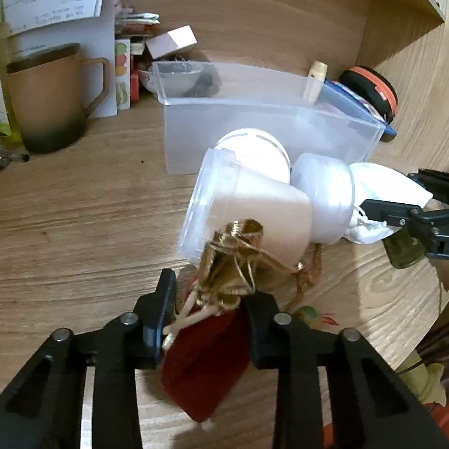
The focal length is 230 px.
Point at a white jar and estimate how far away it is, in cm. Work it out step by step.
Pixel: (256, 147)
Edge pixels: (223, 136), (290, 163)
Apparent size = sqrt((290 - 223)^2 + (163 - 136)^2) = 72 px
Actual size: about 4.8 cm
Depth = focal length * actual size / apparent size = 230 * 4.8 / 72 = 15.3 cm
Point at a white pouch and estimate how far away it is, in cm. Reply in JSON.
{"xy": [376, 181], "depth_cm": 14.9}
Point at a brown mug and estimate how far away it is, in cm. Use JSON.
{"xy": [45, 81], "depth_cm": 15.2}
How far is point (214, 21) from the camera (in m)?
0.303
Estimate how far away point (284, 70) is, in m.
0.406
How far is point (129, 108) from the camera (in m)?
0.300
